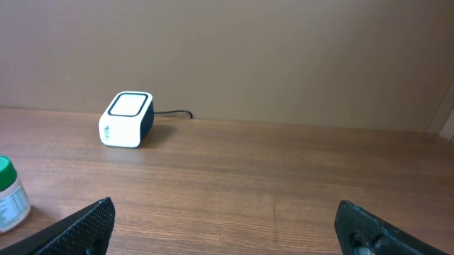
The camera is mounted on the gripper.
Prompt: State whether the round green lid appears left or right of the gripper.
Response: To center on the round green lid, the arm must translate left.

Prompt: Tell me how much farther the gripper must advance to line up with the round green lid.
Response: In the pointing direction, the distance still to close between the jaws and the round green lid is 0.157 meters.

